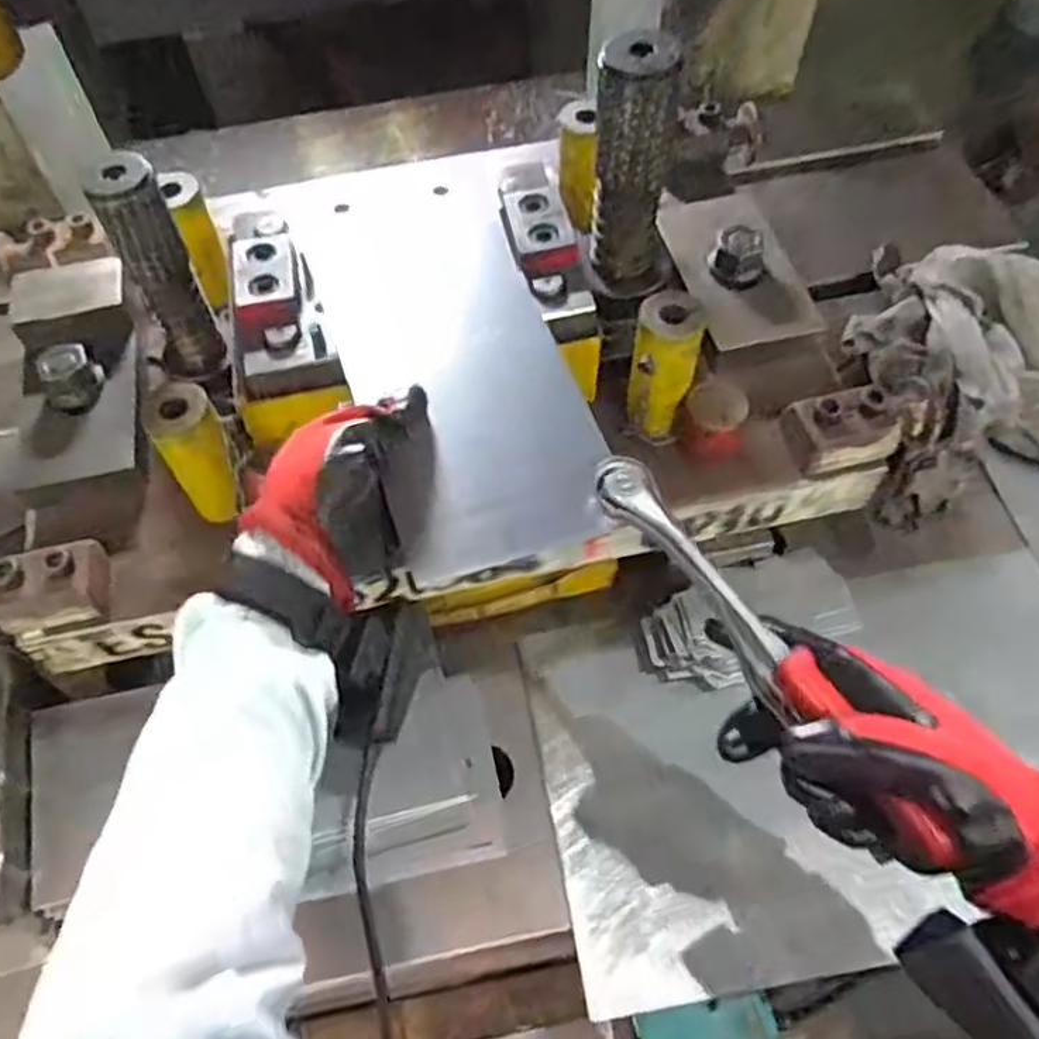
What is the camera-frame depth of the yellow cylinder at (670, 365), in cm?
54.2
